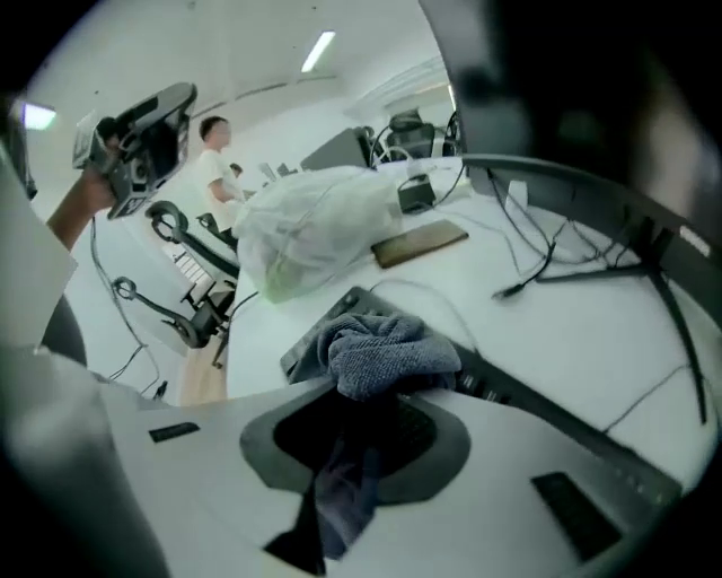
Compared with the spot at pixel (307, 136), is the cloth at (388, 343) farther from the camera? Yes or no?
no
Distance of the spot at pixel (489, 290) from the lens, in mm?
It's 169 millimeters away.
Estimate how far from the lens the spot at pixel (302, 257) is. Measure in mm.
264 millimeters.
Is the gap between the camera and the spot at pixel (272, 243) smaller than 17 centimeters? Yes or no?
no
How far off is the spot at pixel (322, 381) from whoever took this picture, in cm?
It's about 9.0 centimeters away.
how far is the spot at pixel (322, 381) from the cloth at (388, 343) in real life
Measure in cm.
I'd say 4.4 centimeters.
